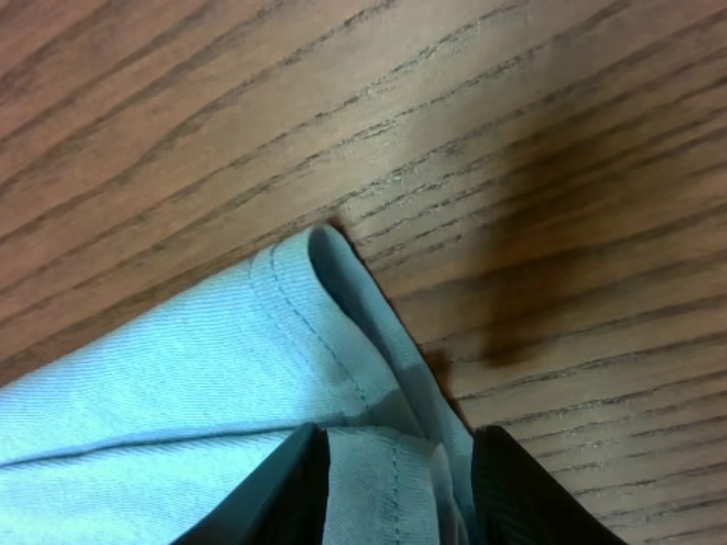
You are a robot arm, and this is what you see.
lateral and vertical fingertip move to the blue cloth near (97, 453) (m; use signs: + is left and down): +0.082, +0.030
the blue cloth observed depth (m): 0.133
